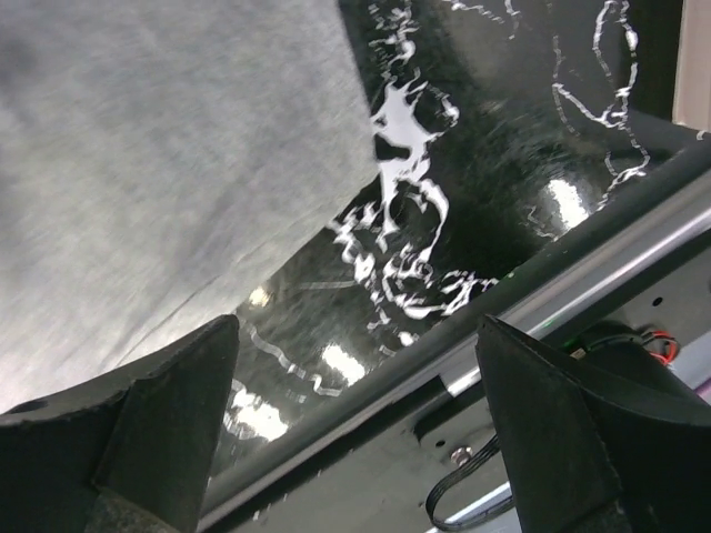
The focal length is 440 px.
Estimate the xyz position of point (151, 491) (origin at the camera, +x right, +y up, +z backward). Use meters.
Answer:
(-0.043, -0.045, -0.089)

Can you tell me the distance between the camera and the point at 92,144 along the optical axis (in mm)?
137

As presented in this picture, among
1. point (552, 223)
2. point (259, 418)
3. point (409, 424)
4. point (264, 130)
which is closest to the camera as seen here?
point (264, 130)

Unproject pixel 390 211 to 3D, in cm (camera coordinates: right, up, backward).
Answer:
(1.2, 2.4, -17.5)

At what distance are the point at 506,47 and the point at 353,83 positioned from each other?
2.20 inches

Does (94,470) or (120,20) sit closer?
(94,470)

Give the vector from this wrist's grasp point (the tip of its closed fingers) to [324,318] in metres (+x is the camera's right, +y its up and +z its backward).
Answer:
(-0.014, -0.002, -0.046)

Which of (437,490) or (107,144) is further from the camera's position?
(437,490)

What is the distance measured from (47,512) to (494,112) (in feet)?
0.555

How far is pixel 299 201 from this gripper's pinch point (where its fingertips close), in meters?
0.052

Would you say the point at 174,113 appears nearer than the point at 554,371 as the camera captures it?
No

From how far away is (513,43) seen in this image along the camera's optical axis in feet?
0.498

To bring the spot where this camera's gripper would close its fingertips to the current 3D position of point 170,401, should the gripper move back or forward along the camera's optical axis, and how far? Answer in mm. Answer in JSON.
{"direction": "back", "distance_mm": 51}

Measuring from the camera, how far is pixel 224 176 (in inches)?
5.99

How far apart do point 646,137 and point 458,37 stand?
10.0 cm

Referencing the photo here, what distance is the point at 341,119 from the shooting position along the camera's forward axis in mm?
151

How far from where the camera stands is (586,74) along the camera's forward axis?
0.539 ft

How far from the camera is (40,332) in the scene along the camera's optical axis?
0.166m

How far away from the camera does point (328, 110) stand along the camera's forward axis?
0.488ft

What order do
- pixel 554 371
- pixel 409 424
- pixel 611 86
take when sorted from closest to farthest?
pixel 554 371, pixel 611 86, pixel 409 424

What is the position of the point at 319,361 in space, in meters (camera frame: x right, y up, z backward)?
(-0.019, -0.043, -0.209)

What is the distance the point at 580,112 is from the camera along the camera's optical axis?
17.2 centimetres

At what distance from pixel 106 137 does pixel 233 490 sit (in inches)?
7.98

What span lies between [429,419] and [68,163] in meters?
0.210

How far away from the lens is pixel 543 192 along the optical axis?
7.41 inches

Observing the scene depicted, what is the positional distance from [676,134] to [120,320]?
0.247 meters

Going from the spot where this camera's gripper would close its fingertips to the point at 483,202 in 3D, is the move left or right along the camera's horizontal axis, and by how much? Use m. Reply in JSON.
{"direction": "right", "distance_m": 0.054}
